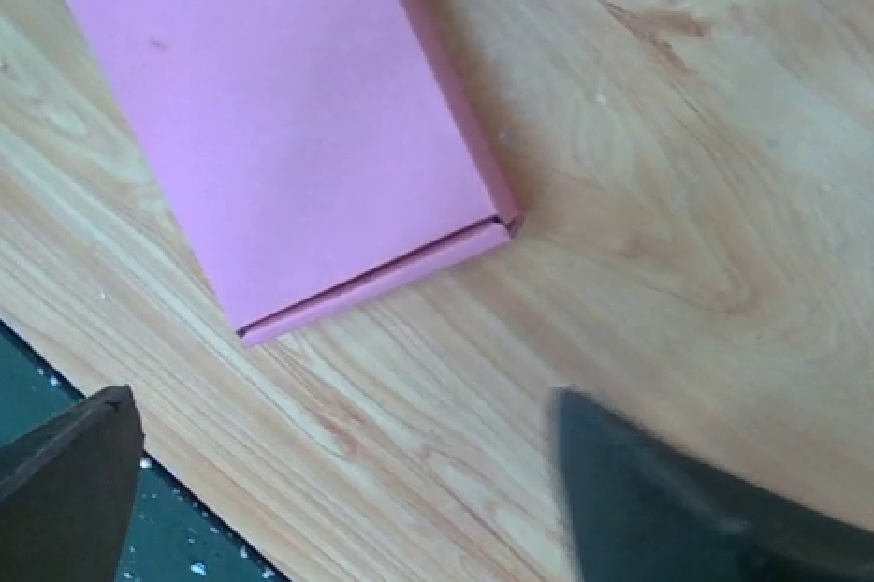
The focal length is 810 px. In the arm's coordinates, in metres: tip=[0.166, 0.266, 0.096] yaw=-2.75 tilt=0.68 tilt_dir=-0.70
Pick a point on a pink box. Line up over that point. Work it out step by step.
Pink box: pixel (259, 32)
Going straight down, the gripper lands at: (437, 294)
Error right in the picture ≈ -0.038 m
Error up in the picture ≈ 0.070 m
Picture right, in the arm's axes = (cos(yaw), sin(yaw)) = (cos(-2.75), sin(-2.75)) = (-0.924, -0.382)
Picture up, in the arm's axes = (-sin(yaw), cos(yaw)) = (0.382, -0.924)
Move = error right × picture right + error up × picture up = -0.038 × (-0.924, -0.382) + 0.070 × (0.382, -0.924) = (0.062, -0.050) m
Goal = tip + move = (0.166, 0.266) + (0.062, -0.050) = (0.228, 0.216) m
Distance to move = √(0.062² + (-0.050)²) = 0.080 m
Lined up already (within 0.02 m)? 0.080 ≥ 0.02, so no
